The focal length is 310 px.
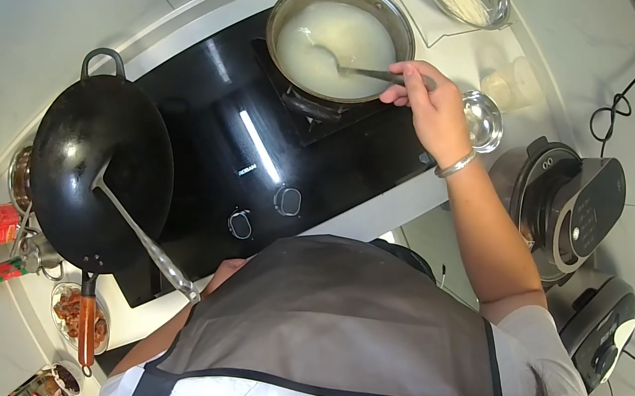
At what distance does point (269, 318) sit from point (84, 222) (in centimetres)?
39.2

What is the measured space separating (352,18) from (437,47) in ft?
0.775

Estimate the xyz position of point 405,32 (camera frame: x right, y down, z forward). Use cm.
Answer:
(14.0, -25.2, 40.6)

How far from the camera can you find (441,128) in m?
0.301

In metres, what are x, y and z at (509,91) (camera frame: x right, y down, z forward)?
(0.446, -0.245, 0.570)

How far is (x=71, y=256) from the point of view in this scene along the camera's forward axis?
39.9 cm

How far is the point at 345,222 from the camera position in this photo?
1.847ft

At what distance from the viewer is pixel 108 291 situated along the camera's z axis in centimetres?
55.3

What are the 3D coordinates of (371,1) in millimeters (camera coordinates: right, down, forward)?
(95, -317, 416)

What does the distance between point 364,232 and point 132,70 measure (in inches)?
23.44

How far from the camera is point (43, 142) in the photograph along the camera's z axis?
0.395 metres

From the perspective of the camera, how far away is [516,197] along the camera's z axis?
1.503 ft

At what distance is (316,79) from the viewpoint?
0.456 m

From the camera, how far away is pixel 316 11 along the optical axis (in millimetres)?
448

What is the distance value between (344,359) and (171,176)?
0.334 m

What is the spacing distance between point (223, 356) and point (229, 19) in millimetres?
609

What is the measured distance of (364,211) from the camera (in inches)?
22.81
